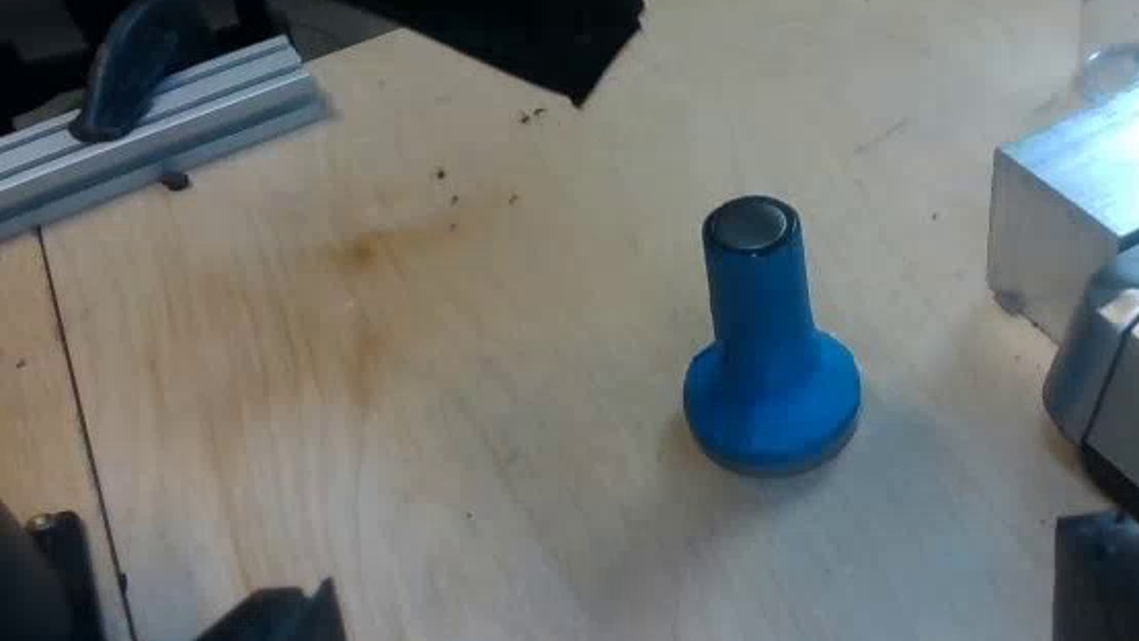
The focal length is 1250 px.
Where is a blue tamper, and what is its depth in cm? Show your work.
Pixel: (772, 391)
Endpoints: (771, 200), (771, 473)
Size in the image = 473 - 200 = 273 px
True size ≈ 7.5 cm
Depth = focal length × true size / size in the image = 1250 × 7.5 / 273 = 34.3 cm
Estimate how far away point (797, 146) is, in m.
0.455
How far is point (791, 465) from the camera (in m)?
0.341
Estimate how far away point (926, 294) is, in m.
0.390
